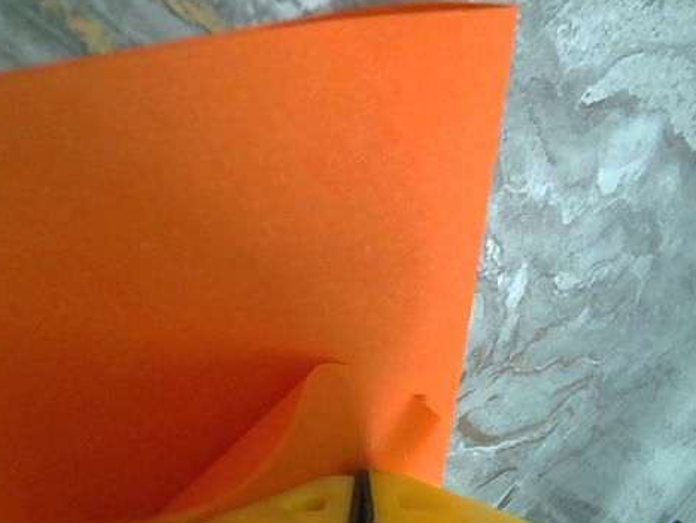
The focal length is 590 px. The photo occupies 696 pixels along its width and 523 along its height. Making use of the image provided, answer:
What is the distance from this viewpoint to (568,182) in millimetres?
102

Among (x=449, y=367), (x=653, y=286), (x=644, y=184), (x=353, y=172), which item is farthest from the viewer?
(x=653, y=286)

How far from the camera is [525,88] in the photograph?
83mm

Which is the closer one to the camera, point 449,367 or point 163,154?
point 163,154

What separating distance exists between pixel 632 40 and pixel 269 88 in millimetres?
72

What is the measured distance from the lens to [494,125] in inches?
3.17

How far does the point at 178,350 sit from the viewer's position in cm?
6.3

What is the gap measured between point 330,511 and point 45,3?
6.1 cm

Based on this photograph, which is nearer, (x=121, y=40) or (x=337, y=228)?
(x=121, y=40)

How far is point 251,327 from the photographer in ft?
0.222

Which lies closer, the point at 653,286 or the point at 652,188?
the point at 652,188

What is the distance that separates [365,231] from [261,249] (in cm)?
1.5

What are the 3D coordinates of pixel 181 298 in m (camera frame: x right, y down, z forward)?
(-0.017, 0.004, 0.060)

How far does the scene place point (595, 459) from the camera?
191 mm

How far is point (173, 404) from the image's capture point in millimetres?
65

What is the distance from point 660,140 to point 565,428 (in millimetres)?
78

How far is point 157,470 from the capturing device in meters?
0.067

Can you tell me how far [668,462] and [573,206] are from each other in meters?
0.252

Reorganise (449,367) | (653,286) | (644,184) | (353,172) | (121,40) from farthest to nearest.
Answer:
(653,286), (644,184), (449,367), (353,172), (121,40)

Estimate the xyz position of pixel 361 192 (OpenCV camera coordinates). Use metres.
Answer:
(0.002, -0.008, 0.070)

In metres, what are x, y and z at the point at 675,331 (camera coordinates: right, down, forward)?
(0.111, 0.024, 0.195)

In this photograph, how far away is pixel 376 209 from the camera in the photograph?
0.237ft

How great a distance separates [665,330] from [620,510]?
0.120 meters
